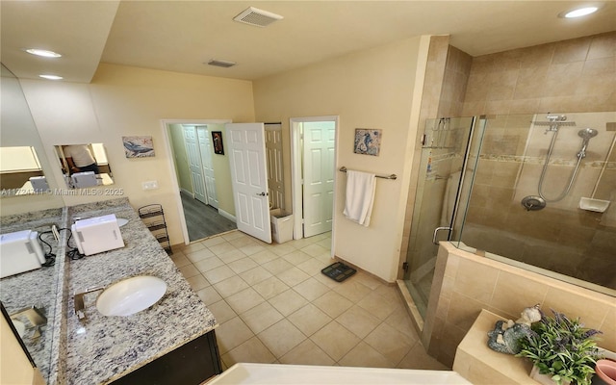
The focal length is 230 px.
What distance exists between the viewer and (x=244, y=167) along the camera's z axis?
366cm

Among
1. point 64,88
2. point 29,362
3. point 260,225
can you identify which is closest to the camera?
point 29,362

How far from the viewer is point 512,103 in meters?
2.43

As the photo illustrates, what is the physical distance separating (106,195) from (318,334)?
3029mm

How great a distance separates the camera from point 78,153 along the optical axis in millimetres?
2686

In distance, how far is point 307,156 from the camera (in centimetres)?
349

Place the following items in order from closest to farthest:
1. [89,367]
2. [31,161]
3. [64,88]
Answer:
1. [89,367]
2. [31,161]
3. [64,88]

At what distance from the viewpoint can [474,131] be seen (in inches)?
77.9

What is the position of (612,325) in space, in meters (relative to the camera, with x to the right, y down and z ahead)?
(1.48, 0.65, 1.13)

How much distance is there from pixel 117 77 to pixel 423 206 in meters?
3.80

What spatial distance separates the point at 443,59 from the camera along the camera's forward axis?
1.99 meters

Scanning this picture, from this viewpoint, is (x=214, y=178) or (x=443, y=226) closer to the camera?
(x=443, y=226)

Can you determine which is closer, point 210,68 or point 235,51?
point 235,51

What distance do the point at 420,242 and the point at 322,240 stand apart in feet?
5.38

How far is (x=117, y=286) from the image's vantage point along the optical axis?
4.92 feet

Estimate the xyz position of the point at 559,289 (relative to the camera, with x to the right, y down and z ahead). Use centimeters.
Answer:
(134, 52, 124)

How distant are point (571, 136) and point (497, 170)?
626 mm

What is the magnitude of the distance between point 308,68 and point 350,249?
2.36m

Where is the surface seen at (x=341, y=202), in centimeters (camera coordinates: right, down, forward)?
(43, 13, 301)

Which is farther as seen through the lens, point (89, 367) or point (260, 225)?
point (260, 225)

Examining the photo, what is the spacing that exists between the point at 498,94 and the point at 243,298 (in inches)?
139

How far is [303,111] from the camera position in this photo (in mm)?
3092

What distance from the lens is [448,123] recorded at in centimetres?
227
